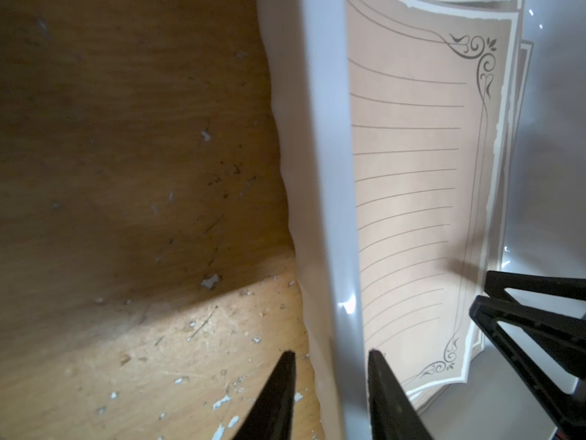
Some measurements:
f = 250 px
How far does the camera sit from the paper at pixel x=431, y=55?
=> Depth: 0.13 metres.
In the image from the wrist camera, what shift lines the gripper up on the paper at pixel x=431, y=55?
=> Translate 0.05 metres to the right and 0.10 metres up.
